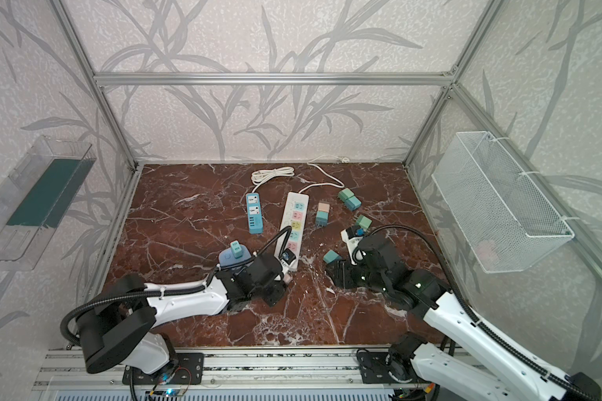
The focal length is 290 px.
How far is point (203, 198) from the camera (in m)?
1.134
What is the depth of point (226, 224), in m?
1.050
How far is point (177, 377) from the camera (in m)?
0.741
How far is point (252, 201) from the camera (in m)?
1.090
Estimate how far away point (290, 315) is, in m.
0.850
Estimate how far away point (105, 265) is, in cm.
97.5
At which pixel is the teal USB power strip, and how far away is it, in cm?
(253, 200), 108.9 cm
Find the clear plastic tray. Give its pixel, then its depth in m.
(50, 179), 0.748 m
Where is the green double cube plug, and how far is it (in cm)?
(352, 203), 108.2 cm
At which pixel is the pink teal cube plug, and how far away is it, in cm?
(321, 218), 104.6 cm
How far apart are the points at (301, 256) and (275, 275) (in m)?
0.333
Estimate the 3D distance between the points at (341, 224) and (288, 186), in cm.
25.9
